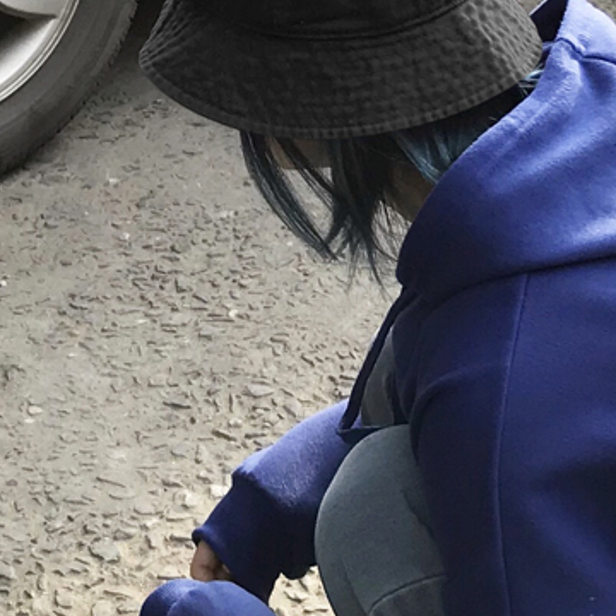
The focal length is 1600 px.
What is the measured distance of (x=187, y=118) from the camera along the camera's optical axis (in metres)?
3.60

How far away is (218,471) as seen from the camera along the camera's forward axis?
8.49ft

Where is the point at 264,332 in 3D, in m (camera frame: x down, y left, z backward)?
(0.04, 0.08, -2.91)

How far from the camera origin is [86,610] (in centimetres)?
232

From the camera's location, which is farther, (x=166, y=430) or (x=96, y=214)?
(x=96, y=214)

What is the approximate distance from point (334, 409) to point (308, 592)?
511 millimetres

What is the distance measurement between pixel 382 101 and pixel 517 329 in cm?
21

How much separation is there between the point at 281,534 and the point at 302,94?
67 centimetres

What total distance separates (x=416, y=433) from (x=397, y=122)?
0.27 m

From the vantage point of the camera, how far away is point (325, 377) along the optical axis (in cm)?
280

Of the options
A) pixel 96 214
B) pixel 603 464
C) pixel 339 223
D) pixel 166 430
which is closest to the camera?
pixel 603 464

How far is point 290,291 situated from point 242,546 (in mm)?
1266

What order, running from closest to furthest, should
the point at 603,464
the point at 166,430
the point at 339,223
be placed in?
the point at 603,464
the point at 339,223
the point at 166,430

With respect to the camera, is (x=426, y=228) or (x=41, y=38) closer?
(x=426, y=228)

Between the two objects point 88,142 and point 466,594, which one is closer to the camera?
point 466,594

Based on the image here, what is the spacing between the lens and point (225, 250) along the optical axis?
124 inches

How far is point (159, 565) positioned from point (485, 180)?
130 centimetres

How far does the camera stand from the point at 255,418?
8.87 ft

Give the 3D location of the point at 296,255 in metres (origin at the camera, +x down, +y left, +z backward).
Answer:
(-0.10, 0.02, -3.13)

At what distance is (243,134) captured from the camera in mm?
1392

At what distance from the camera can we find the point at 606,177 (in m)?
1.27

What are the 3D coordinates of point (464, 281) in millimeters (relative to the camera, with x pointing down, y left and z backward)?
(-21, -125, -1277)

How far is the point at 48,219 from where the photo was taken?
3.23m
